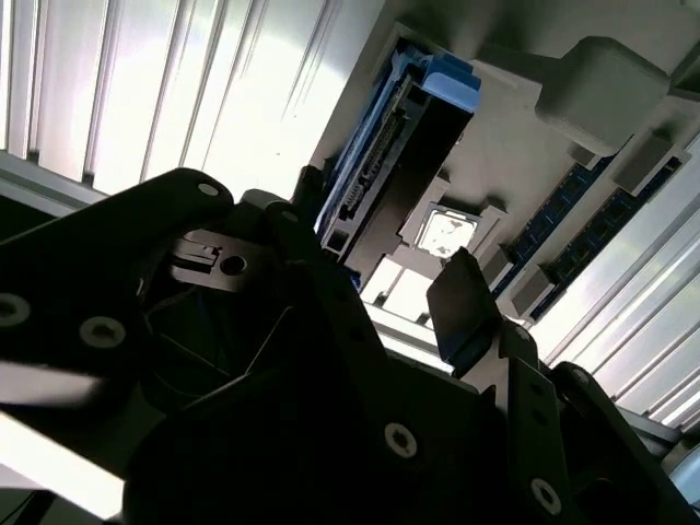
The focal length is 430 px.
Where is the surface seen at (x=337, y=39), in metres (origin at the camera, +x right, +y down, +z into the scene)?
(-0.007, -0.133, 0.260)

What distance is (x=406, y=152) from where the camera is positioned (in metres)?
0.137

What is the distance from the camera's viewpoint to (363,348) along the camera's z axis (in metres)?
0.078

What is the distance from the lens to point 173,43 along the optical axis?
265mm

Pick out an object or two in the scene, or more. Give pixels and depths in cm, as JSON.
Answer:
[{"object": "holder", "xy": [514, 142], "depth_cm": 27.8}]

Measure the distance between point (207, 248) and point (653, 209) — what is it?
323mm

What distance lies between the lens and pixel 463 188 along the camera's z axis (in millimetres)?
295

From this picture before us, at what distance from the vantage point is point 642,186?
26.5 centimetres

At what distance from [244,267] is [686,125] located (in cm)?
29.6

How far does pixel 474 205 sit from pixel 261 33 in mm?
176

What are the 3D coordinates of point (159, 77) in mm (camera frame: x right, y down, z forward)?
(-122, -118, 275)

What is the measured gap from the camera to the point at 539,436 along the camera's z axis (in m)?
0.080

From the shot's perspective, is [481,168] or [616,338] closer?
[481,168]

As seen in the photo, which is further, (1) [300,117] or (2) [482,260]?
(2) [482,260]

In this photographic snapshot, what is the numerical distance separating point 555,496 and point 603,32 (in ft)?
0.889

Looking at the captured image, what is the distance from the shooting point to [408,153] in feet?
0.450

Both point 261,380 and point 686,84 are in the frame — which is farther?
point 686,84

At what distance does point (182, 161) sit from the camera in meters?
0.304
